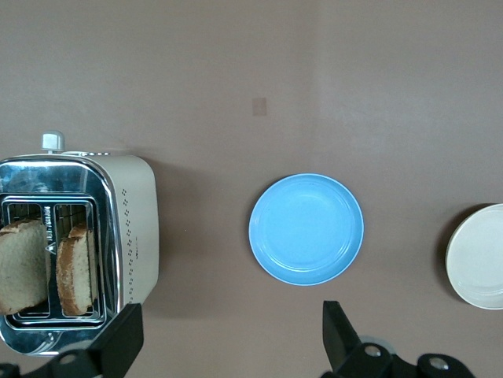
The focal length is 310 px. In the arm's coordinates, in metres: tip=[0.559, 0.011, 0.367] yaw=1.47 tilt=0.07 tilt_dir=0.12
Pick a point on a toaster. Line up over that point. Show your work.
Toaster: pixel (104, 190)
Where the gripper would land: (245, 195)
Gap right in the picture ≈ -0.160 m
Gap up in the picture ≈ 0.039 m
Picture right, in the arm's axes = (cos(yaw), sin(yaw)) = (cos(1.47), sin(1.47)) = (0.101, 0.995)
Picture up, in the arm's axes = (-sin(yaw), cos(yaw)) = (-0.995, 0.101)
Move = gap right × picture right + gap up × picture up = -0.160 × (0.101, 0.995) + 0.039 × (-0.995, 0.101) = (-0.055, -0.155) m
Goal = tip + move = (0.559, 0.011) + (-0.055, -0.155) = (0.504, -0.144) m
Length of the move = √((-0.055)² + (-0.155)²) = 0.164 m
Lined up before the move (within 0.02 m)? 0.164 ≥ 0.02, so no
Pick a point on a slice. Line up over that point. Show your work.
Slice: pixel (23, 242)
Where the gripper would land: (245, 195)
Gap right in the picture ≈ -0.254 m
Gap up in the picture ≈ -0.018 m
Picture right, in the arm's axes = (cos(yaw), sin(yaw)) = (cos(1.47), sin(1.47)) = (0.101, 0.995)
Picture up, in the arm's axes = (-sin(yaw), cos(yaw)) = (-0.995, 0.101)
Move = gap right × picture right + gap up × picture up = -0.254 × (0.101, 0.995) + (-0.018) × (-0.995, 0.101) = (-0.008, -0.255) m
Goal = tip + move = (0.559, 0.011) + (-0.008, -0.255) = (0.551, -0.244) m
Length of the move = √((-0.008)² + (-0.255)²) = 0.255 m
Lined up before the move (within 0.02 m)? 0.255 ≥ 0.02, so no
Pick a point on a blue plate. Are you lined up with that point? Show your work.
Blue plate: pixel (306, 222)
Where the gripper would land: (245, 195)
Gap right in the picture ≈ 0.108 m
Gap up in the picture ≈ -0.050 m
Picture right, in the arm's axes = (cos(yaw), sin(yaw)) = (cos(1.47), sin(1.47)) = (0.101, 0.995)
Picture up, in the arm's axes = (-sin(yaw), cos(yaw)) = (-0.995, 0.101)
Move = gap right × picture right + gap up × picture up = 0.108 × (0.101, 0.995) + (-0.050) × (-0.995, 0.101) = (0.061, 0.102) m
Goal = tip + move = (0.559, 0.011) + (0.061, 0.102) = (0.620, 0.113) m
Length of the move = √(0.061² + 0.102²) = 0.119 m
Lined up (within 0.02 m)? 0.119 ≥ 0.02, so no
